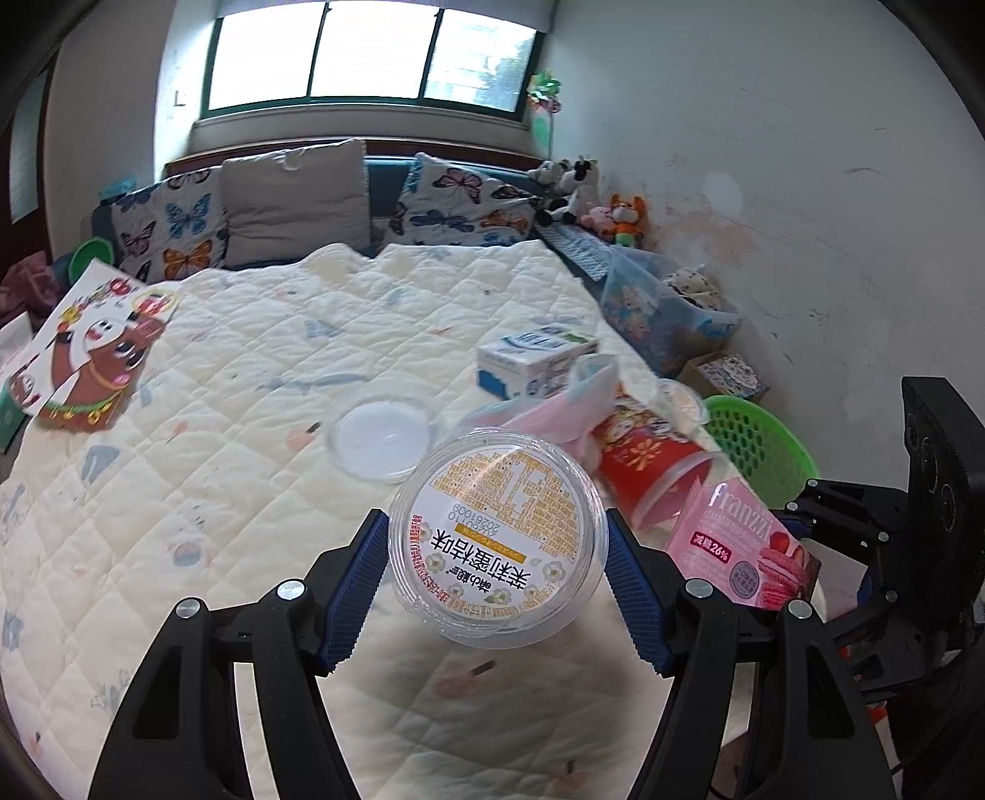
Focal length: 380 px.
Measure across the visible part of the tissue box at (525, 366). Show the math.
Actual span ≈ 12.1 cm
Endpoints: (477, 380), (598, 347)
Span in pixels = √((598 - 477)² + (380 - 347)²) = 125 px
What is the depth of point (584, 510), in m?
0.110
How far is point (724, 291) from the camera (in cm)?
104.8
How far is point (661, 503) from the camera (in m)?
0.235
